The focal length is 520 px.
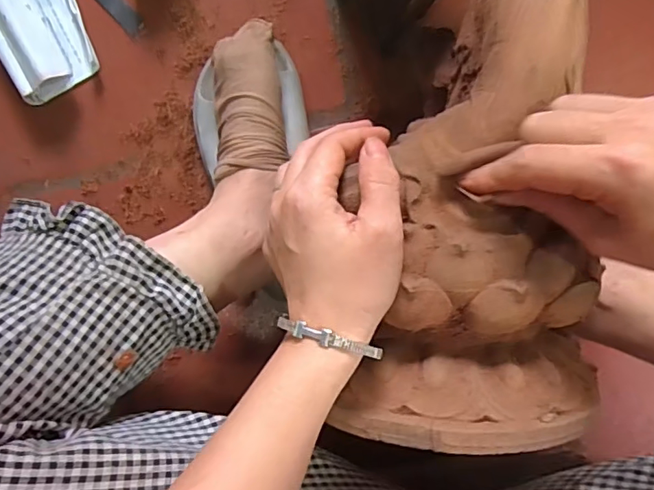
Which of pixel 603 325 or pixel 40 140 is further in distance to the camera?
pixel 40 140

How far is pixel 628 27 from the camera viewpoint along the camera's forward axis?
0.516m

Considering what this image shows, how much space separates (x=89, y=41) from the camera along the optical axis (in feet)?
1.593

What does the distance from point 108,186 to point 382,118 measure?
0.895 feet

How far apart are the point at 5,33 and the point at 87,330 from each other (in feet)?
1.053

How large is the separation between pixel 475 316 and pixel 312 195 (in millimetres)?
110

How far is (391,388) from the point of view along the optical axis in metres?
0.307

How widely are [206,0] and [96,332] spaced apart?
338mm

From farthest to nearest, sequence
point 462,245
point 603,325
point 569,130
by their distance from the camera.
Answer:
1. point 603,325
2. point 462,245
3. point 569,130

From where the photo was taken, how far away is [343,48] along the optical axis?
494mm

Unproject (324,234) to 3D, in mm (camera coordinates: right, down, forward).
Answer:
(-2, -5, 268)

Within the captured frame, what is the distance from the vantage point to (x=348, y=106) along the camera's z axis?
501 mm

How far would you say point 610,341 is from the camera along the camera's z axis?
410 mm

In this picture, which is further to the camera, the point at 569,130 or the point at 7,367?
the point at 7,367

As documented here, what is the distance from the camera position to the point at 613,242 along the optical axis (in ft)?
0.848

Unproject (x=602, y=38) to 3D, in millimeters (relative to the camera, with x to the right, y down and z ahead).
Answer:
(257, -194, 515)

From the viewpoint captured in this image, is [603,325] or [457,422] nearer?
[457,422]

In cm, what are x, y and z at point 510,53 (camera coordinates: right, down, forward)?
(9.6, -10.1, 28.4)

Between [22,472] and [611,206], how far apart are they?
1.038ft

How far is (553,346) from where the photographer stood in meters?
0.345

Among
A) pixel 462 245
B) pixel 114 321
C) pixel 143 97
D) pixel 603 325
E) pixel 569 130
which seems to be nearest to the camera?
pixel 569 130

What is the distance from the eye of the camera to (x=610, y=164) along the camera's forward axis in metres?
0.232

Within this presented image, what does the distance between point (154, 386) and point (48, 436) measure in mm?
201
